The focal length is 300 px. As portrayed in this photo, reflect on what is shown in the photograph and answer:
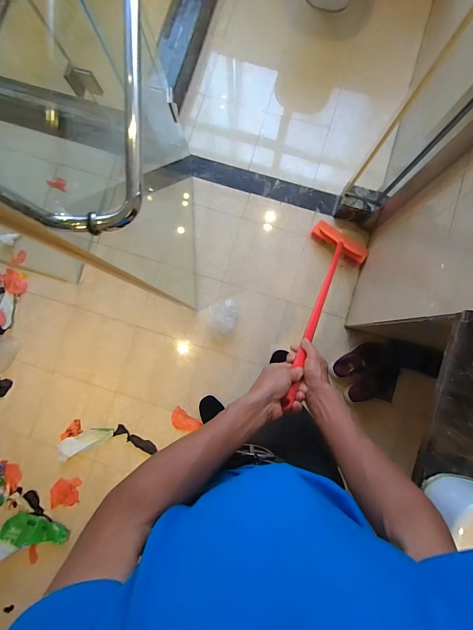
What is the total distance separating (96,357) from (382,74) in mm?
1777

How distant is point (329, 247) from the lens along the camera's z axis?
1.236m

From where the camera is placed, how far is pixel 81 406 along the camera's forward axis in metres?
1.239

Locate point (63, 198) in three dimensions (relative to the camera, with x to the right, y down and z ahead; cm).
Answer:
(-76.8, -51.8, 131.5)

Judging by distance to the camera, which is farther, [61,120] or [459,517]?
[61,120]

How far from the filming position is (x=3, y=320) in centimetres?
125.0

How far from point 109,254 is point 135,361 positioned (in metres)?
0.476

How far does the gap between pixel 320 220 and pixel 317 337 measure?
0.494 metres

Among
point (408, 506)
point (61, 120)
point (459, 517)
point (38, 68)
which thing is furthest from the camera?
point (38, 68)

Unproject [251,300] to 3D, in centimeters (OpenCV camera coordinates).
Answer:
(6.7, -6.5, 128.6)

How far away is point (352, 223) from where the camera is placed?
1.248m

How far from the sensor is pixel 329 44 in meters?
1.295

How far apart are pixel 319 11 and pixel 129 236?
1224mm

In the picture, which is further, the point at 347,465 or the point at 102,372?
the point at 102,372

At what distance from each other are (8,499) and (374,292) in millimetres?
1581

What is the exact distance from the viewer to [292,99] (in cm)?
155.2

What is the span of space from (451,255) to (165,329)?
1.027 meters

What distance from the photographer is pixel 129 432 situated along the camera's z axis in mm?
1215

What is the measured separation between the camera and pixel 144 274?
1286mm

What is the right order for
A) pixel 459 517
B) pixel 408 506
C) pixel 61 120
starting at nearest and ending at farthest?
1. pixel 408 506
2. pixel 459 517
3. pixel 61 120

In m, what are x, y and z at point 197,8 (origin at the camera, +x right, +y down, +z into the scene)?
(-0.153, -1.203, 1.165)

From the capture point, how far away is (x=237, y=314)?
1.269m
